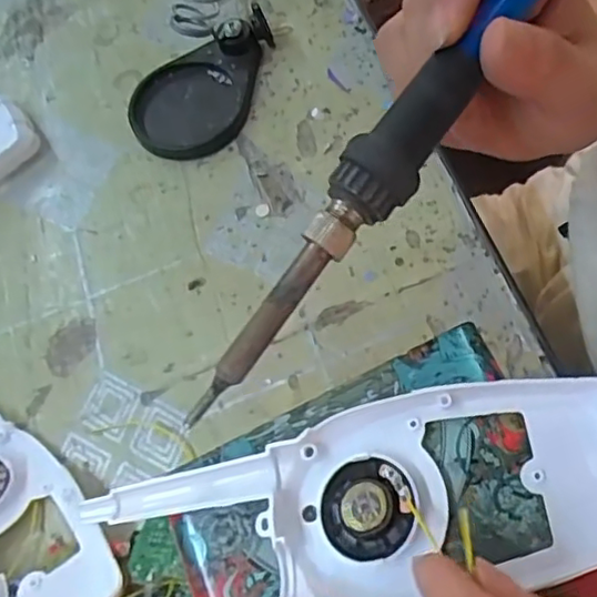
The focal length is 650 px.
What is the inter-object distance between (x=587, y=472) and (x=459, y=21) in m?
0.141

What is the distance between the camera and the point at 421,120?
0.173 m

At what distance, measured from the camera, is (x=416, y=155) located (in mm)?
175

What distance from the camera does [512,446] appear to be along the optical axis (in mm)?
212

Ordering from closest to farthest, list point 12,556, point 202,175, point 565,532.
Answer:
1. point 565,532
2. point 12,556
3. point 202,175

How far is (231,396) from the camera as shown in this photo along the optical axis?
332mm

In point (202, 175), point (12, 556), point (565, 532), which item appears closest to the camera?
point (565, 532)

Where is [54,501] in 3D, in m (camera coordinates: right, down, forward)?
(-0.104, 0.087, 0.327)

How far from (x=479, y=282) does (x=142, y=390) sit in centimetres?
17.4

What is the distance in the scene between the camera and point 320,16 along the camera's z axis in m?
0.403

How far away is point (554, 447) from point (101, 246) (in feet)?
0.867

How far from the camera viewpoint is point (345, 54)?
392 millimetres

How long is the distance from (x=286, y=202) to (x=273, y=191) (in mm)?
10

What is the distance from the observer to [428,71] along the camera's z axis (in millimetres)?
172

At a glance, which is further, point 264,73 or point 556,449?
point 264,73

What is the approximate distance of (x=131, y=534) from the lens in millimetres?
315

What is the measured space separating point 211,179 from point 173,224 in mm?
33

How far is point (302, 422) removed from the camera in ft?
0.743

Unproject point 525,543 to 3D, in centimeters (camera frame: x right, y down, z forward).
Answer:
(7.0, 7.4, 20.1)

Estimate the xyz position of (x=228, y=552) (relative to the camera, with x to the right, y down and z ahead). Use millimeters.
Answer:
(-19, 76, 219)

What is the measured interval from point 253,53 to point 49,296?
7.01 inches

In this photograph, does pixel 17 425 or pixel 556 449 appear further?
pixel 17 425

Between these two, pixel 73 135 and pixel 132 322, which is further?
pixel 73 135
